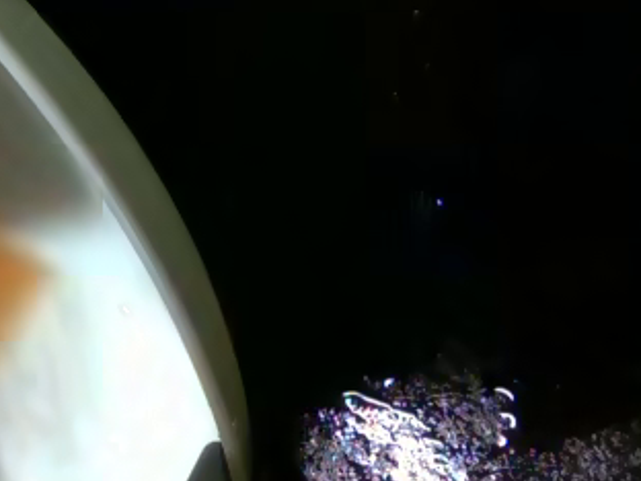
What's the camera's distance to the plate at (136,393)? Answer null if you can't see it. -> about 103 mm
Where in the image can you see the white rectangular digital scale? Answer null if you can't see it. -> null
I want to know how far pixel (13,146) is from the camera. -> about 94 mm
